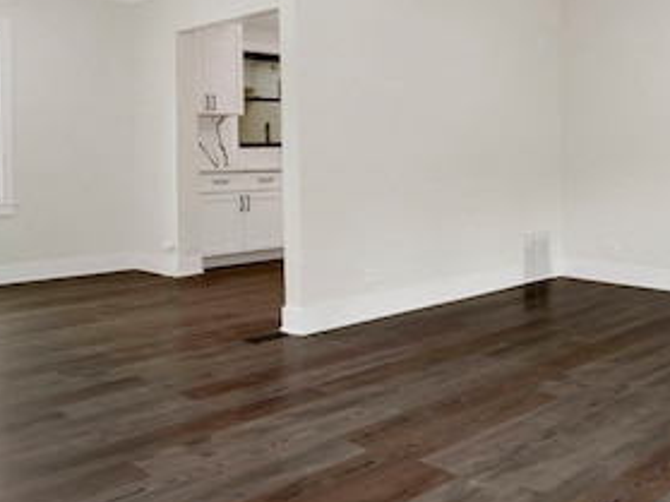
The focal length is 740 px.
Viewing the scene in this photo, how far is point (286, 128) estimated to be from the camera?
455 cm

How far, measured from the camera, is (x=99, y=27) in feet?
23.7

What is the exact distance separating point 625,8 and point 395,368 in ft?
12.0

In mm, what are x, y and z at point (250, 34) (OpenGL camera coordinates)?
(-908, 2380, -8014)

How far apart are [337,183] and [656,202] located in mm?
2652

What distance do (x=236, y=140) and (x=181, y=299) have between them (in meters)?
2.33

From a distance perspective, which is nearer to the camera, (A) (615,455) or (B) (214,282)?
(A) (615,455)

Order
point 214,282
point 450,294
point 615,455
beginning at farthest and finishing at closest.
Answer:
point 214,282, point 450,294, point 615,455

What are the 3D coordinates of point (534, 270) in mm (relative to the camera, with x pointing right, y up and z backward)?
(1663, -151, -6059)

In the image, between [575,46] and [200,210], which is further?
[200,210]

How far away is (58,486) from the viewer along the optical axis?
2753mm

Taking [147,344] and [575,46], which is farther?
[575,46]

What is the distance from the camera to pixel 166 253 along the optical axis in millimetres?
7245

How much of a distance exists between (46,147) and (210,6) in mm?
2024

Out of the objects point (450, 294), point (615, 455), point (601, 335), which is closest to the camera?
point (615, 455)

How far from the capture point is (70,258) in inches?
288

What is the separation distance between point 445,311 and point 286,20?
224 centimetres

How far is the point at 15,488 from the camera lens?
109 inches

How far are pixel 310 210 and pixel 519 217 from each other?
2149mm

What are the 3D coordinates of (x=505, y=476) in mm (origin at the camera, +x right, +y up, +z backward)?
(590, -756, -2592)

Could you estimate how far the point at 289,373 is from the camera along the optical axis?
3913mm

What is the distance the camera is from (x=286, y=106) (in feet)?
14.8

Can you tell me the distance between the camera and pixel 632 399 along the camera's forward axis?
3.26 metres
